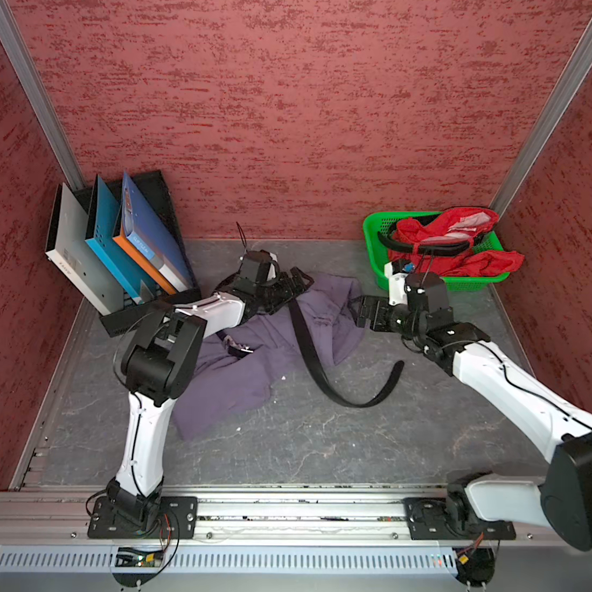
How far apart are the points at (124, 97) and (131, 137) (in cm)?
10.5
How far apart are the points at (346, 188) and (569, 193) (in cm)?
52.3
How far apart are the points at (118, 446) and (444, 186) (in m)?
1.062
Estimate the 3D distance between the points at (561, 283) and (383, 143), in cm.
53.7
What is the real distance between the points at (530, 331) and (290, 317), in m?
0.637
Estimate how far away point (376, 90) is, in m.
0.893
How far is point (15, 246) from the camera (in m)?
0.850
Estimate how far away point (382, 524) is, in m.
0.755
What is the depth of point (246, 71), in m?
0.859
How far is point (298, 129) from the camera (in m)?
0.970
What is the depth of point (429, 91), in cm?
89.4
